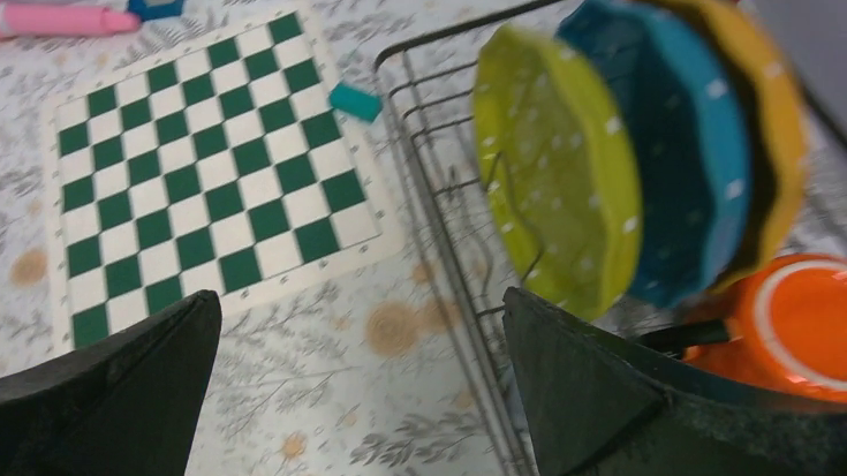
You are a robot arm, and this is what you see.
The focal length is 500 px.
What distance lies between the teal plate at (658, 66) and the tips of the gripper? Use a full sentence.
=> The separation between the fingertips and the teal plate at (658, 66) measures 21.6 centimetres.
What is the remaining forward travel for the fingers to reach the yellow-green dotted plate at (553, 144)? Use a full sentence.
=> To be level with the yellow-green dotted plate at (553, 144), the gripper must still advance 12.8 centimetres.
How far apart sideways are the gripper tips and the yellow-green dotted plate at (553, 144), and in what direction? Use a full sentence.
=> I need to move sideways to line up with the yellow-green dotted plate at (553, 144), and the move is 10.3 centimetres right.
